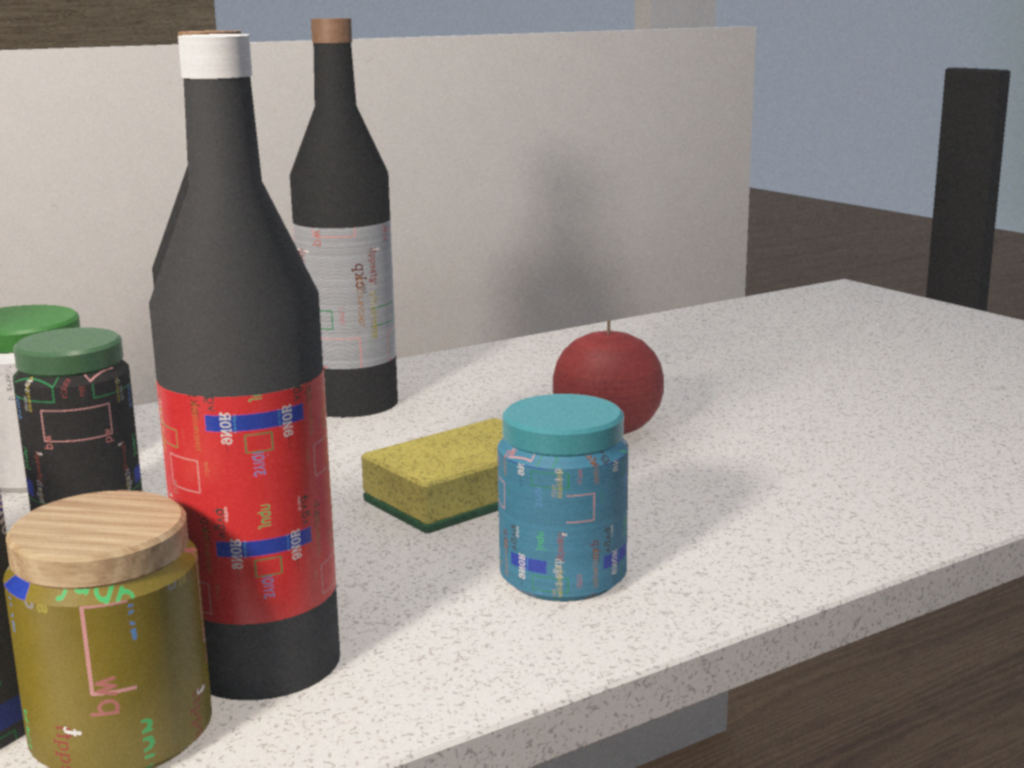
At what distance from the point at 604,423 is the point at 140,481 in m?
0.307

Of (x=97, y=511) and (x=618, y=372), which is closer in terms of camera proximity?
(x=97, y=511)

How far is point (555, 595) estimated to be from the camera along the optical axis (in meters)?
0.679

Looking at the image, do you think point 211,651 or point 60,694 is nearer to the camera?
point 60,694

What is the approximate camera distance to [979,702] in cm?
185.8

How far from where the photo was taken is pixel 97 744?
1.720 ft

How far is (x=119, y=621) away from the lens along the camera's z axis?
51.2 centimetres

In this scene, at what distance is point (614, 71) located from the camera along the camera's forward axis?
1418 mm

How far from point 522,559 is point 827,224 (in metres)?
5.252

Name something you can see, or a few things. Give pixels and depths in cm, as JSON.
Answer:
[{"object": "bottle", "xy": [346, 233], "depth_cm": 95.0}, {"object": "jar", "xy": [75, 414], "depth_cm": 73.4}]

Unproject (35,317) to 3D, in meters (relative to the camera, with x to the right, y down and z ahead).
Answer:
(-0.322, -0.045, 0.852)

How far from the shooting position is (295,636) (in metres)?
0.593

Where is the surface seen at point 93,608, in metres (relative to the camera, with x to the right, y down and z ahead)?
(-0.168, 0.090, 0.507)

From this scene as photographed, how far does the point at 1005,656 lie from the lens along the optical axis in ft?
6.512

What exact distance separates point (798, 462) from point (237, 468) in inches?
18.05

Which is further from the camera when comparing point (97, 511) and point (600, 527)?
point (600, 527)

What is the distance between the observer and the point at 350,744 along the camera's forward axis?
55.8 centimetres

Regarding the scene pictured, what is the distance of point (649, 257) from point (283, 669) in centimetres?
99.8
